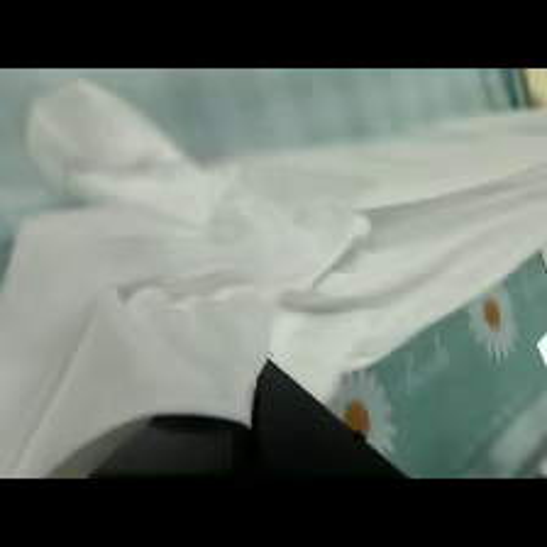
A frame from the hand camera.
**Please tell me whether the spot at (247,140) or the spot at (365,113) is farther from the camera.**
spot at (365,113)

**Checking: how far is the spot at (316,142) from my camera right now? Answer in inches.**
25.5

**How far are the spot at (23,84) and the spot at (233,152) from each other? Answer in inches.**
7.9

